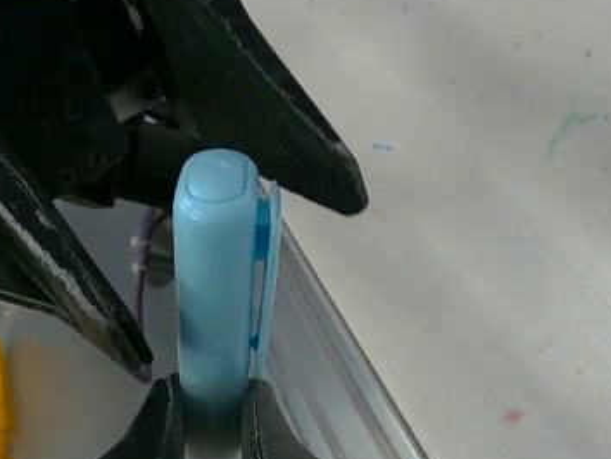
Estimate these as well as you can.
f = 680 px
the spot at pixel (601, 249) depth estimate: 10.8 inches
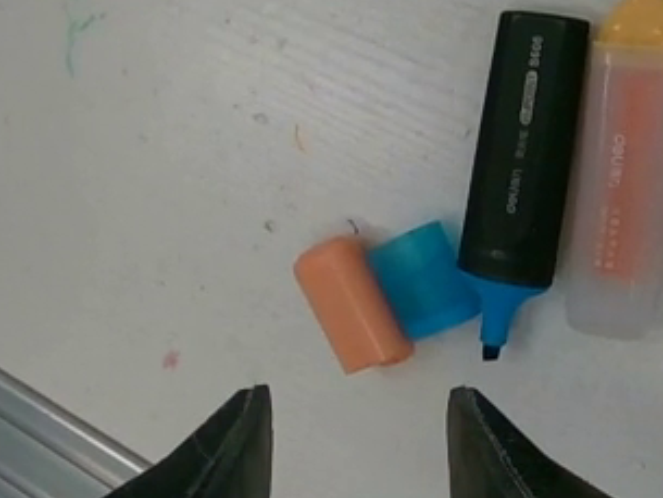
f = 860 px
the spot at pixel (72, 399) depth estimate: 13.8 inches
